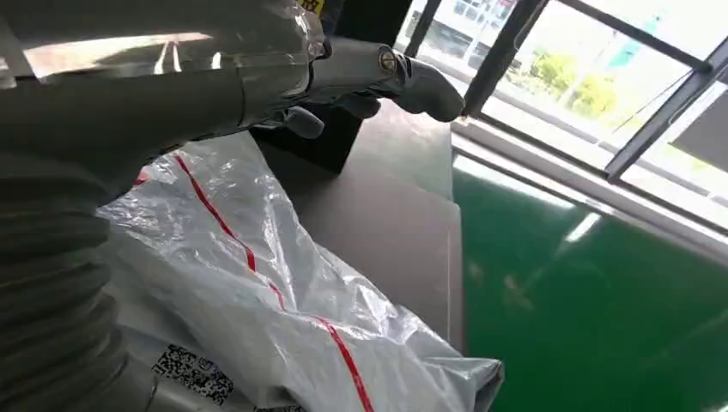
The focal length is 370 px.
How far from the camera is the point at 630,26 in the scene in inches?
86.29

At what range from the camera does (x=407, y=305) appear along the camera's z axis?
0.897 ft

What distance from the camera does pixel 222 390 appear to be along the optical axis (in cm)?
17.9
